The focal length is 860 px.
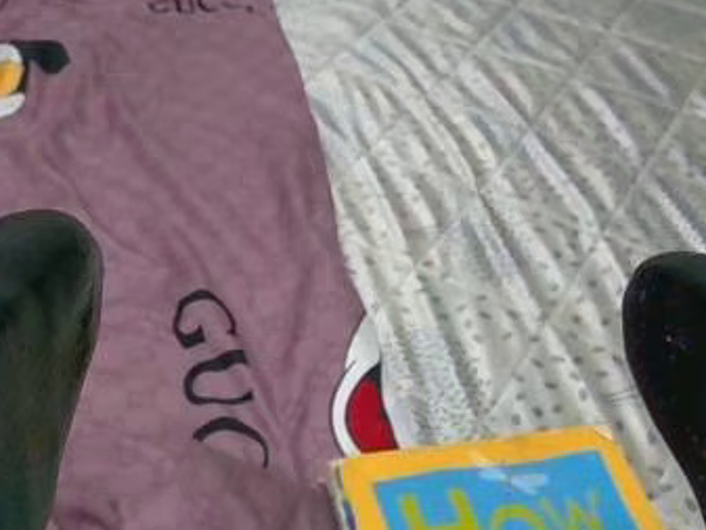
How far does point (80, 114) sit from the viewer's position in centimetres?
65.3

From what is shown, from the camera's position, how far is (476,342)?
541 millimetres

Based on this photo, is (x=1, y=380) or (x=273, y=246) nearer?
(x=1, y=380)

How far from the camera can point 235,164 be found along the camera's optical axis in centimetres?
61.2

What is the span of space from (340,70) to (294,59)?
0.04 m

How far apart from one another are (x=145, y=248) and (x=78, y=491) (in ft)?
0.69

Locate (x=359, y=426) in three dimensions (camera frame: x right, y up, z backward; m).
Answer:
(0.003, -0.088, -0.469)

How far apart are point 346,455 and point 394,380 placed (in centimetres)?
7.0

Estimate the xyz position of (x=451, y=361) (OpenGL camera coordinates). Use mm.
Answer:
(60, -59, -528)

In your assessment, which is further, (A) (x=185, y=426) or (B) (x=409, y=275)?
(B) (x=409, y=275)

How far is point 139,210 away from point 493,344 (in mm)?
253

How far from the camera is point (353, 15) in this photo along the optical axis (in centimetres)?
81.7

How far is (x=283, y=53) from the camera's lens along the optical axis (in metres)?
0.74

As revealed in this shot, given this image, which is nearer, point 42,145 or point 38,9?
point 42,145

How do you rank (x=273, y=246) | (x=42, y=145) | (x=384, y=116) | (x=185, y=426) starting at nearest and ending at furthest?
(x=185, y=426), (x=273, y=246), (x=42, y=145), (x=384, y=116)

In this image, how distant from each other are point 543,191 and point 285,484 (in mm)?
332

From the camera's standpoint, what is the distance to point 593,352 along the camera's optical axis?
21.31 inches

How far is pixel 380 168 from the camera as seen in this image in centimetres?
65.6

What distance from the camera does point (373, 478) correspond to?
444mm

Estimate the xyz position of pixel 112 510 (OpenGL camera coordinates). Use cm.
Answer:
(-10.2, -10.4, -36.0)

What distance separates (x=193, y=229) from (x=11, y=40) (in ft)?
0.96

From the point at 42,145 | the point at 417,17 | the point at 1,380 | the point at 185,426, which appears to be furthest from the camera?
the point at 417,17

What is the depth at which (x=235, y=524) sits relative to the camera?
0.37m
